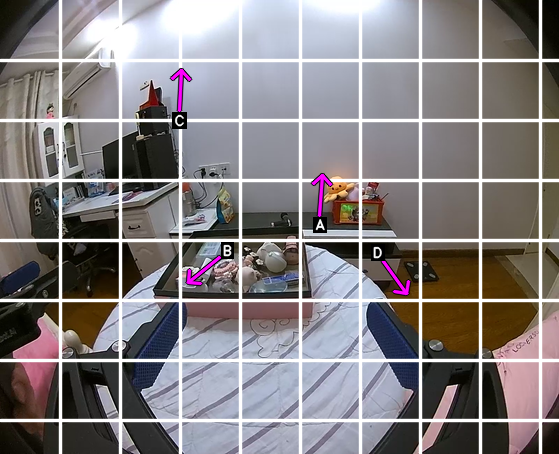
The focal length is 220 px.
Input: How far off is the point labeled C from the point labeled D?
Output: ~2294 mm
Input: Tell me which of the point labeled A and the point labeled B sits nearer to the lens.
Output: The point labeled B
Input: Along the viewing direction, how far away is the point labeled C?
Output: ~1130 mm
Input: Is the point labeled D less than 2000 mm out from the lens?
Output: Yes
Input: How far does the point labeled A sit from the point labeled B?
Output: ~1265 mm
